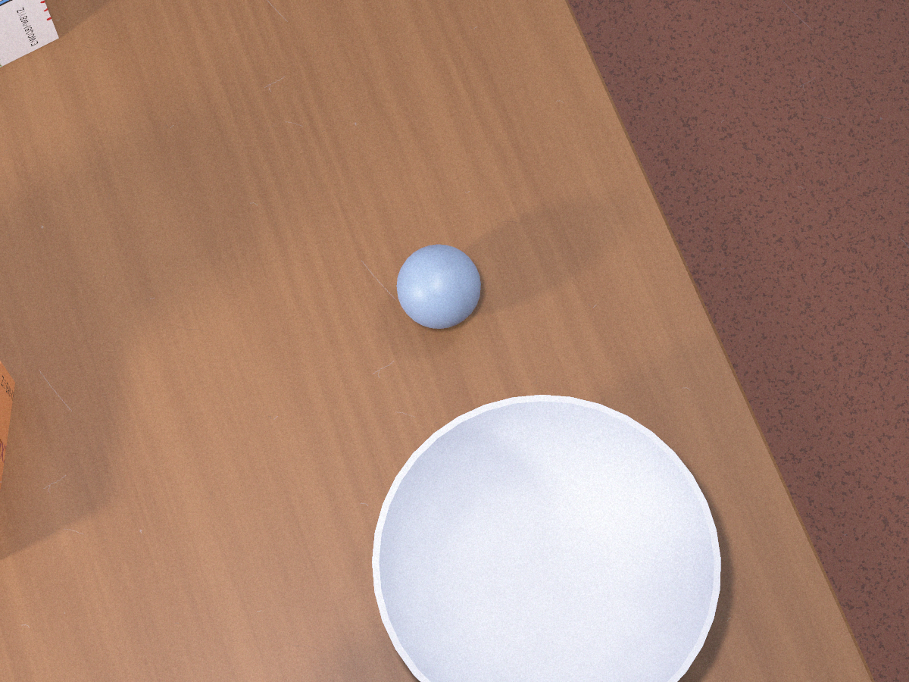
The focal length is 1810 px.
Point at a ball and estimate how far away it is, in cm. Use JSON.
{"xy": [438, 286], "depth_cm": 83.6}
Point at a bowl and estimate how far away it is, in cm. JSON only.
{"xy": [546, 549], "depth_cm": 82.9}
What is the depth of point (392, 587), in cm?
79.4
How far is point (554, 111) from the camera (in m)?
0.91
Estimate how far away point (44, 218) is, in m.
0.89
